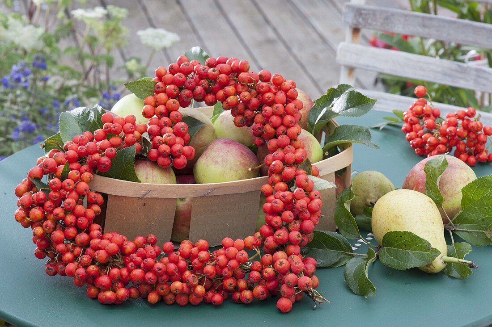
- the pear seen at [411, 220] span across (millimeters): 67
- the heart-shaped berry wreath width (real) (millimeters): 292
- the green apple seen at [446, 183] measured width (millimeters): 70
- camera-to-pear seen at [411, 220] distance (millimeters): 875
